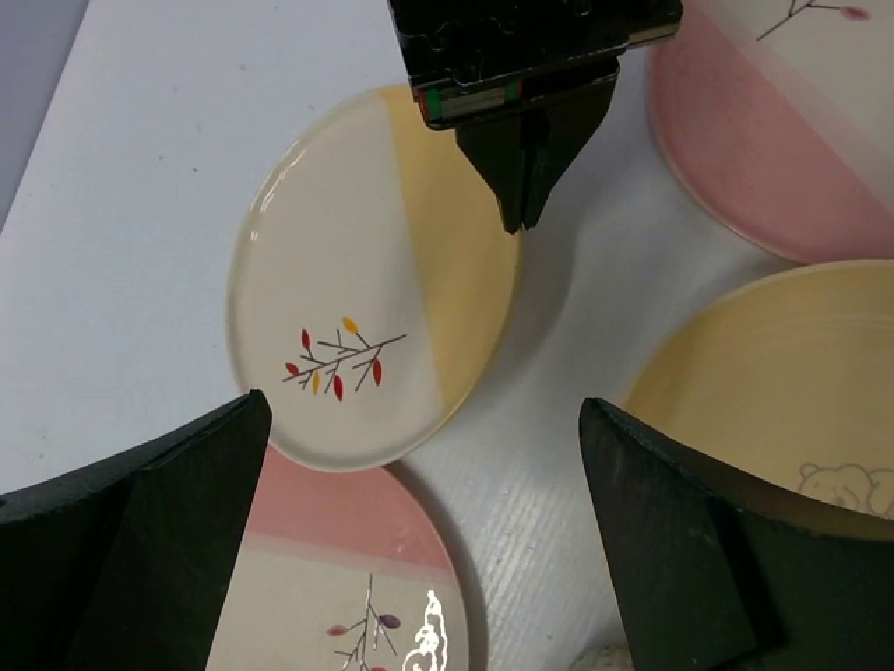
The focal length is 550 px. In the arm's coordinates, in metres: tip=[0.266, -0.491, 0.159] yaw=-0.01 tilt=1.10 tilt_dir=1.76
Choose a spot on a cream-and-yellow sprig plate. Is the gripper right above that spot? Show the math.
Cream-and-yellow sprig plate: at (370, 278)
Going straight down, the gripper lands at: (534, 421)
Offset right in the picture: about -0.092 m
Offset up in the picture: about 0.082 m
Picture right, in the arm's axes = (cos(yaw), sin(yaw)) = (cos(-0.01), sin(-0.01)) = (1.000, -0.010)
Picture up, in the arm's axes = (-sin(yaw), cos(yaw)) = (0.010, 1.000)
Move = offset right * picture right + offset up * picture up = -0.092 * (1.000, -0.010) + 0.082 * (0.010, 1.000) = (-0.091, 0.083) m
Goal = tip + move = (0.266, -0.491) + (-0.091, 0.083) = (0.175, -0.408) m
Distance to move = sqrt((-0.091)^2 + 0.083^2) = 0.123 m
Lined up (within 0.02 m)? 0.123 >= 0.02, so no
